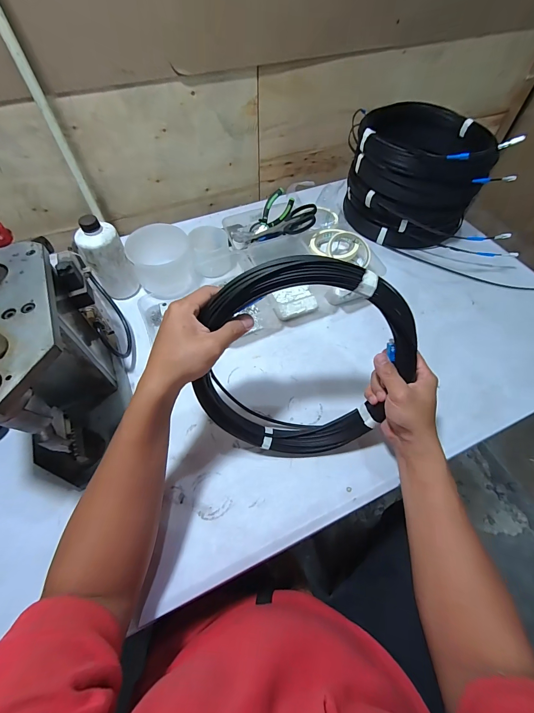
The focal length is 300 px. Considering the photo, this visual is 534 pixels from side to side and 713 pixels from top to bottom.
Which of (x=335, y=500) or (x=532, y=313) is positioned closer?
(x=335, y=500)

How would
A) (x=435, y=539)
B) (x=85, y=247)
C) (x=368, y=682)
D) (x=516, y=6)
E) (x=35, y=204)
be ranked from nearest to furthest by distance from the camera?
(x=368, y=682), (x=435, y=539), (x=85, y=247), (x=35, y=204), (x=516, y=6)

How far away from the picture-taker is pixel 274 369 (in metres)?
0.56

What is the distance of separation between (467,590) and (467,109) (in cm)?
135.3

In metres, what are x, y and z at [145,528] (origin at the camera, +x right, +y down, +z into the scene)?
(-0.130, 0.183, 0.322)

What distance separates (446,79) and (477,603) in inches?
49.94

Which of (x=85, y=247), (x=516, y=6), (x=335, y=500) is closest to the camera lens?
(x=335, y=500)

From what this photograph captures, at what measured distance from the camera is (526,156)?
1.07 metres

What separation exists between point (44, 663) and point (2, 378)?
23.2cm

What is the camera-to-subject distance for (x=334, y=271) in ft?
1.04

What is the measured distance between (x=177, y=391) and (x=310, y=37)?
33.74 inches

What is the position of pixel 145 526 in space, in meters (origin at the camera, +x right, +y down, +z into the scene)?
(-0.129, 0.181, 0.322)

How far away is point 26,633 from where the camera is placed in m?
0.24

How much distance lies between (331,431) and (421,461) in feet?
0.41

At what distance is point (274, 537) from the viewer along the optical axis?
1.330 feet

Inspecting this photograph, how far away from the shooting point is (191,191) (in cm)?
86.1

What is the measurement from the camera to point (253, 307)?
619 millimetres

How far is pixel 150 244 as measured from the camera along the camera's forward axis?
1.967ft

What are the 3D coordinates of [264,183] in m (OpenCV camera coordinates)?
(-0.007, -0.529, 0.926)

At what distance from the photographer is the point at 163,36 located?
60.1 cm

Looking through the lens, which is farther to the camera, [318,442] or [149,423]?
[318,442]

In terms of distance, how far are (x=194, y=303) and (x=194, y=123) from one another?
65.6 cm

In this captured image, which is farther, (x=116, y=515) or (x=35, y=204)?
(x=35, y=204)
